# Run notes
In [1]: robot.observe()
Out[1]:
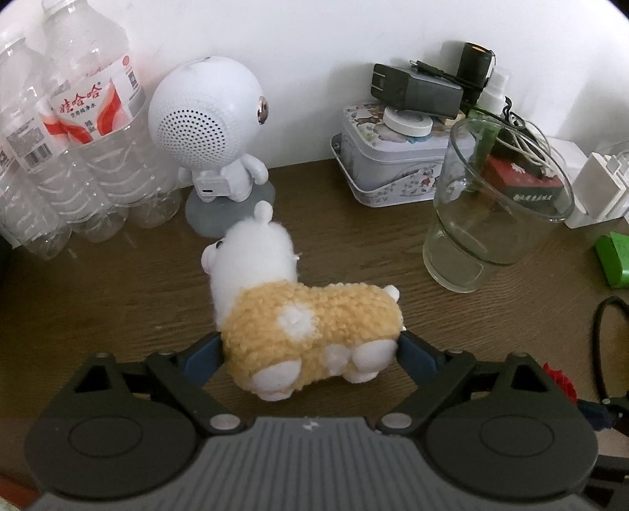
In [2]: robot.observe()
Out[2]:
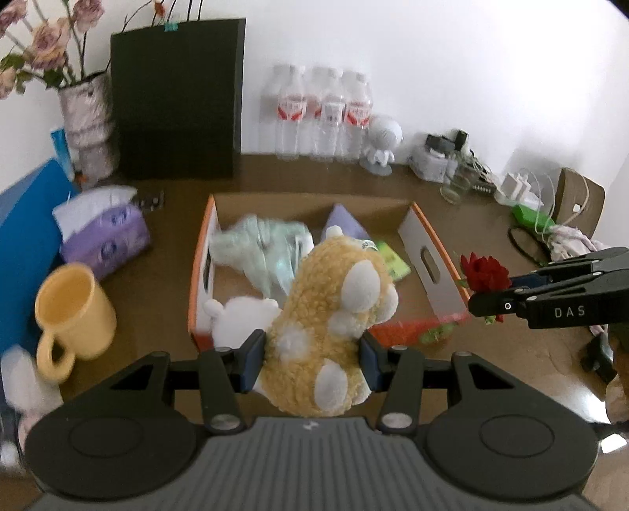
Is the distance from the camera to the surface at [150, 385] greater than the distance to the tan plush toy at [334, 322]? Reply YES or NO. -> NO
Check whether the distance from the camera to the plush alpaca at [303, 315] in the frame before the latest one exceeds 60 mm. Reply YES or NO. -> YES
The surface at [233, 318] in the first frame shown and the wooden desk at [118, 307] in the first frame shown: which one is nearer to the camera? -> the surface at [233, 318] in the first frame shown
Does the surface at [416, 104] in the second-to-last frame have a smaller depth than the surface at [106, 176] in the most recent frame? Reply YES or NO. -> YES
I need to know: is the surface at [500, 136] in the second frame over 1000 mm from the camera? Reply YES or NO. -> NO
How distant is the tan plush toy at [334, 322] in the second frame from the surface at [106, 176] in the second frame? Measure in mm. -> 682 mm
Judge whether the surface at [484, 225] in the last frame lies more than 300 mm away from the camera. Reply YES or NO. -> YES
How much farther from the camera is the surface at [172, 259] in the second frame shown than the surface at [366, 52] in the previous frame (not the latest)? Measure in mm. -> 219 mm
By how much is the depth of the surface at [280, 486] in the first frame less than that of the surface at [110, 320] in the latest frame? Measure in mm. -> 266 mm
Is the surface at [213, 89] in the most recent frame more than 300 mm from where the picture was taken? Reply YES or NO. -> YES
